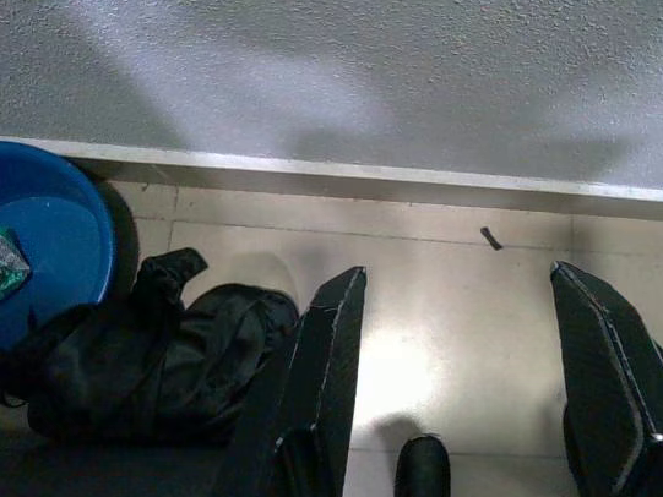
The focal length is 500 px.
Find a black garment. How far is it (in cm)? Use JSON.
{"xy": [137, 369], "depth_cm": 55.2}
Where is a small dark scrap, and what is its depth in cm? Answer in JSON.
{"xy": [494, 242], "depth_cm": 73.5}
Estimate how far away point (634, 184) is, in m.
0.64
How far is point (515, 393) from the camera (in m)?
0.69
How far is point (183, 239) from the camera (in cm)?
70.8
